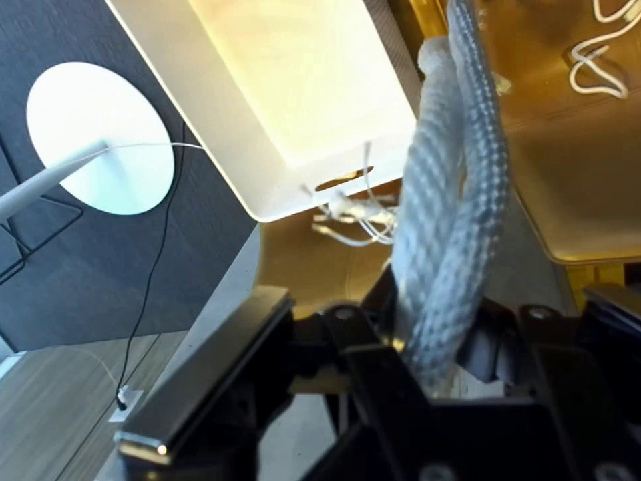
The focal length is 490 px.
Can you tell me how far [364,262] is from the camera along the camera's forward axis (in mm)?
687

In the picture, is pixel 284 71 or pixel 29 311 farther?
pixel 29 311

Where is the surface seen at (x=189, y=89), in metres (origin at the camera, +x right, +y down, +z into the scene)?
(-0.184, -0.213, 0.689)

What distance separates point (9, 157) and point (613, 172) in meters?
2.088

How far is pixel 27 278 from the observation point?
2267 mm

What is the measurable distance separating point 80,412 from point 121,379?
0.187 metres

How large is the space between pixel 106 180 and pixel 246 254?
916 mm

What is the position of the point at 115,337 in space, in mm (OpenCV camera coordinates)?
(-971, 458, 2328)

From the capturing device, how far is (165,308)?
2139 mm

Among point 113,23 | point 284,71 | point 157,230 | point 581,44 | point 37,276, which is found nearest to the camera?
point 581,44

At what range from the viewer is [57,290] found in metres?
2.257

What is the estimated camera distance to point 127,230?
1951 millimetres

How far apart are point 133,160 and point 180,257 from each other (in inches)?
16.43

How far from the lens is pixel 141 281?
2.088 m

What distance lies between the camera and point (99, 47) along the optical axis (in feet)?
5.201

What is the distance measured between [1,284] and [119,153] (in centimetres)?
99.7

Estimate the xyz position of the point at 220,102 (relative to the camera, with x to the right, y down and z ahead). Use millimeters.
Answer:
(-151, -208, 739)

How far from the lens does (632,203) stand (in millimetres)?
559

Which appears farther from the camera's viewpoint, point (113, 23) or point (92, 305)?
point (92, 305)

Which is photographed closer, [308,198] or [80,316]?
[308,198]

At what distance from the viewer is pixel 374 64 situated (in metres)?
0.722

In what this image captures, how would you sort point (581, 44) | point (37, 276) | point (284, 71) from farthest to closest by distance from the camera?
point (37, 276)
point (284, 71)
point (581, 44)

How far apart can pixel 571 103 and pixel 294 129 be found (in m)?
0.413
